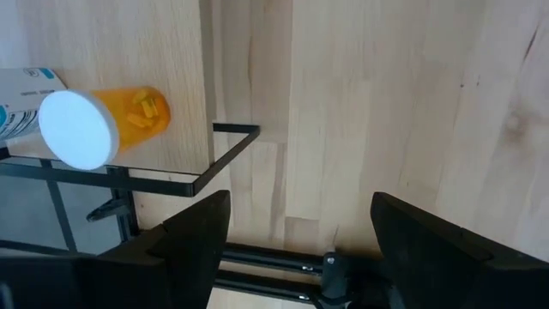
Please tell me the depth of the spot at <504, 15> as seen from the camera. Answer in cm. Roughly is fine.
28
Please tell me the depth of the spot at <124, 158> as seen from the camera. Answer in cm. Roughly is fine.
23
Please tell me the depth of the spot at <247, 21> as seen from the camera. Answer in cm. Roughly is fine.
32
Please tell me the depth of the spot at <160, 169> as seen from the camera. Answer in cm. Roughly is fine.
23
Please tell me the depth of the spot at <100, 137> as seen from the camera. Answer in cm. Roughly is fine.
15
